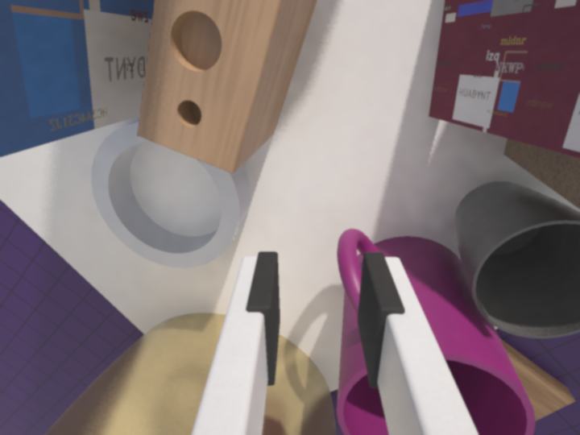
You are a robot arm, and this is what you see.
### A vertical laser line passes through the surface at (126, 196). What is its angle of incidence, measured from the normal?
Approximately 90°.

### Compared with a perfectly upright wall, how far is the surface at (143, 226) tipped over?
Approximately 0°.

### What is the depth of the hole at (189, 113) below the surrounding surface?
Approximately 0.014 m.

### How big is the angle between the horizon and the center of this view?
Approximately 63°.

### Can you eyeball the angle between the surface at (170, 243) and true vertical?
Approximately 0°.

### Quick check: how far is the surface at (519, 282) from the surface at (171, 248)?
Approximately 0.214 m.

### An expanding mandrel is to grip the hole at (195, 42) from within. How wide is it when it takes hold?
Approximately 0.019 m.

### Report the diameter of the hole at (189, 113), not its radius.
Approximately 0.010 m.

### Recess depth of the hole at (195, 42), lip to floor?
Approximately 0.009 m.

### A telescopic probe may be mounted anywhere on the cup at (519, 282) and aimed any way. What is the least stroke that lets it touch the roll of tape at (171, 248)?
Approximately 0.125 m.

